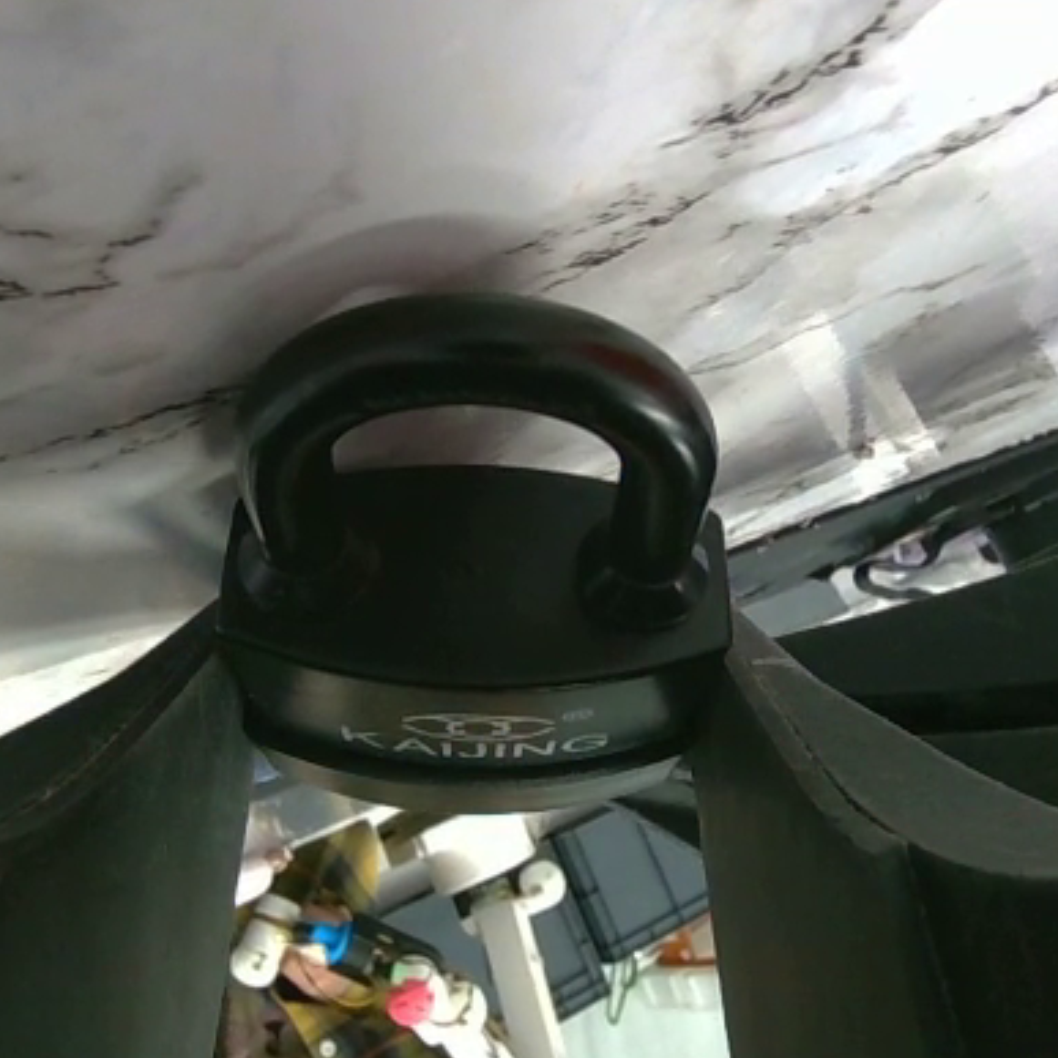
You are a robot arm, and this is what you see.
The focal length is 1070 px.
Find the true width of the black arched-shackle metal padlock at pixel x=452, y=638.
5.4 centimetres.

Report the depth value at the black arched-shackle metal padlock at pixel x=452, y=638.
11.0 centimetres.

